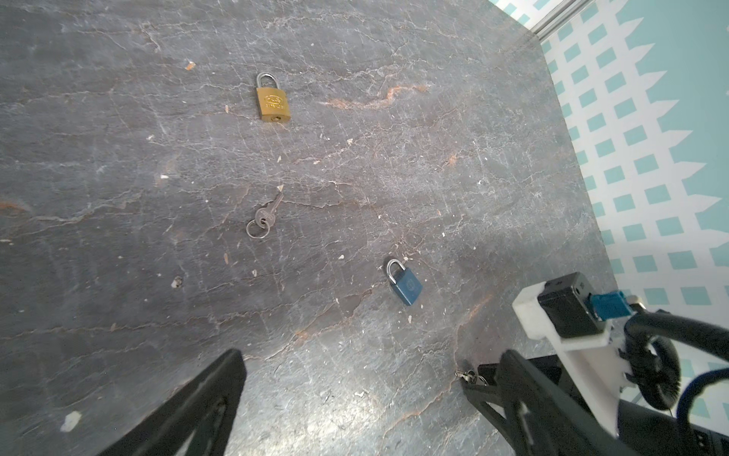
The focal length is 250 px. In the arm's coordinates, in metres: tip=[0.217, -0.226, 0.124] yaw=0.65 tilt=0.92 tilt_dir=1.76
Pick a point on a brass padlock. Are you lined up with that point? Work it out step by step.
Brass padlock: at (273, 103)
Going straight down, the gripper lands at: (287, 340)
Offset right in the image ≈ -0.033 m
Offset up in the image ≈ 0.177 m
Image right, in the arm's axes = (cos(yaw), sin(yaw)) = (cos(0.65), sin(0.65)) = (0.796, 0.605)
Image up, in the arm's axes = (-sin(yaw), cos(yaw)) = (-0.605, 0.796)
Move = offset right × image right + offset up × image up = -0.033 × (0.796, 0.605) + 0.177 × (-0.605, 0.796) = (-0.133, 0.121) m
New position = tip + move = (0.217, -0.226) + (-0.133, 0.121) = (0.084, -0.105) m
Length of the move = √((-0.133)² + 0.121²) = 0.180 m
Lined up (within 0.02 m)? 0.180 ≥ 0.02, so no
